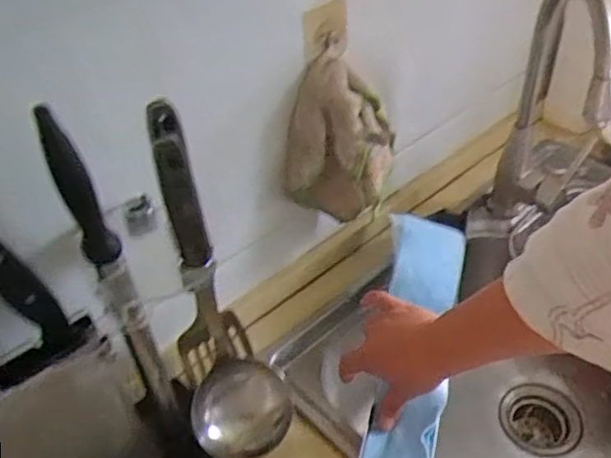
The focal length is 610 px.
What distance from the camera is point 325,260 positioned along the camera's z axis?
0.789 meters

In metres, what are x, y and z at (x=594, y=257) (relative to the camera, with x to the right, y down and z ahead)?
(0.187, 0.019, 0.391)

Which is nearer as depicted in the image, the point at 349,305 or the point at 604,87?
the point at 604,87

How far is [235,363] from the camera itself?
1.897 feet

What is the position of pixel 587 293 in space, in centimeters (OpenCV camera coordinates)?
(18.5, 4.2, 39.4)

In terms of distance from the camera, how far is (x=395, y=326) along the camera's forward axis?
0.578 meters

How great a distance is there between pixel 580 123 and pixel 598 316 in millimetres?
771

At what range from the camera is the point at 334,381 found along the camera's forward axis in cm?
76.0

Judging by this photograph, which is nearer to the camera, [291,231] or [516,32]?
[291,231]

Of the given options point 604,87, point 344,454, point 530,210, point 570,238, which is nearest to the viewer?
point 570,238

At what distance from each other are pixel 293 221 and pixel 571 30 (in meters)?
0.560

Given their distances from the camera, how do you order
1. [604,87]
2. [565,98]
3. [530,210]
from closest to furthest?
[604,87] < [530,210] < [565,98]

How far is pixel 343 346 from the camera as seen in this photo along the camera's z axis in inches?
29.76

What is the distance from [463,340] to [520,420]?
461 millimetres

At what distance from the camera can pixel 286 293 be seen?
757mm

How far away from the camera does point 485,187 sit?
94.8 centimetres

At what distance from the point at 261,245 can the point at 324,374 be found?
0.183m

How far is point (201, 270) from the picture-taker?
1.492 feet

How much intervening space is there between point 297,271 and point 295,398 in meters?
0.175

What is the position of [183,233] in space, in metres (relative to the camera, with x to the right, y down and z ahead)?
(-0.088, 0.003, 0.440)

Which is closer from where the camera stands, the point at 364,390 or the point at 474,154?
the point at 364,390

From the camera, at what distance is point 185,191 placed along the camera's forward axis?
1.375 ft

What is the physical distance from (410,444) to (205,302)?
0.235 metres
